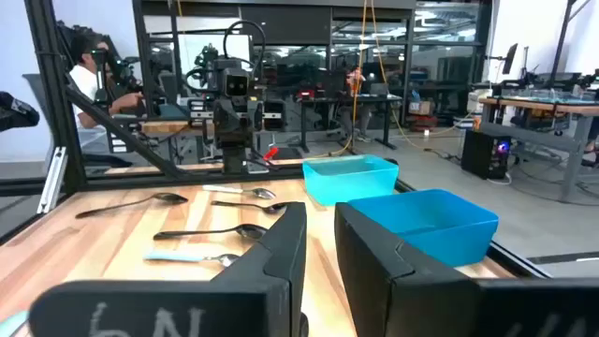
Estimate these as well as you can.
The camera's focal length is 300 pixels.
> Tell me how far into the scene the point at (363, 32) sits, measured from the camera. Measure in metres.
3.908 metres
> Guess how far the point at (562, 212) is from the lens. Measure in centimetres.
224.0 centimetres
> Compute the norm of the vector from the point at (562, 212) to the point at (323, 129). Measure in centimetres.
253.6 centimetres
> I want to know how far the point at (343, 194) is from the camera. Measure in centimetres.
62.0 centimetres
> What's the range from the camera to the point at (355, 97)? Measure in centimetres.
364.2 centimetres
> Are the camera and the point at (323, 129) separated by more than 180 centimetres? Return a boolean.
True
